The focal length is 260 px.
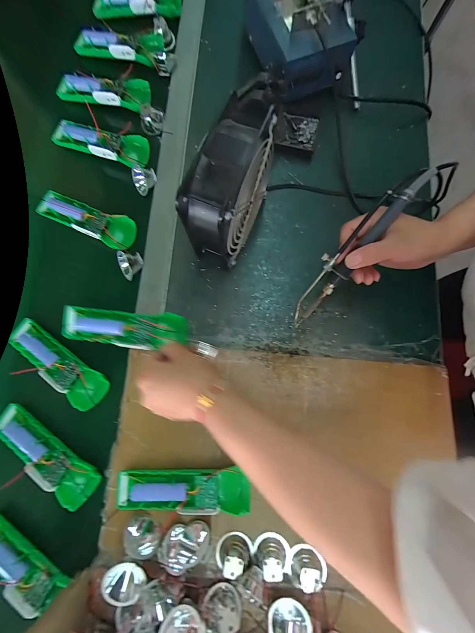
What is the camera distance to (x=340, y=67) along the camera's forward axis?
384 millimetres

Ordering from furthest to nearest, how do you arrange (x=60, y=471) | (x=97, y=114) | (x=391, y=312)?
(x=97, y=114), (x=391, y=312), (x=60, y=471)

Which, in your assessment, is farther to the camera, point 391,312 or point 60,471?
point 391,312

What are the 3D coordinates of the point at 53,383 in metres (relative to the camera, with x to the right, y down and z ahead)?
(-0.238, 0.087, 0.337)

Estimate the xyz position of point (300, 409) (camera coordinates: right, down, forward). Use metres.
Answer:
(0.083, 0.123, 0.345)

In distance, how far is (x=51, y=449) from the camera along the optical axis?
0.326 metres

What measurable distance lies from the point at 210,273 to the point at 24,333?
261 mm

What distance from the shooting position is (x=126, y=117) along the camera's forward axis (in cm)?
41.1

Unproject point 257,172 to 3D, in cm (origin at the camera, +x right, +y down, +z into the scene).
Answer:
(2.3, -16.5, 29.9)

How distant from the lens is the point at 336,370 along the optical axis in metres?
0.356

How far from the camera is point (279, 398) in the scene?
0.349 metres

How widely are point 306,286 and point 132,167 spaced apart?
31.0 cm

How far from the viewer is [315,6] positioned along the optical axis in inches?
12.70

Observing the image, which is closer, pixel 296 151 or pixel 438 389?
pixel 438 389

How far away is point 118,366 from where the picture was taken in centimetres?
39.9

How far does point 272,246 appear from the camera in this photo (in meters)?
0.396

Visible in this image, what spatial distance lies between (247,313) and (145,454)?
230 millimetres

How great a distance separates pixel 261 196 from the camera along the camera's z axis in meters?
0.364

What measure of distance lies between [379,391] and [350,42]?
47.7 cm

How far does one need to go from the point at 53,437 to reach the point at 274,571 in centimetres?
30.9

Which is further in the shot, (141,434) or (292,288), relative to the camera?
(292,288)

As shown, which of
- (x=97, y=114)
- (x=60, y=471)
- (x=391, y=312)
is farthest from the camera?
(x=97, y=114)

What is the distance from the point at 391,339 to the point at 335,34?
0.412 metres
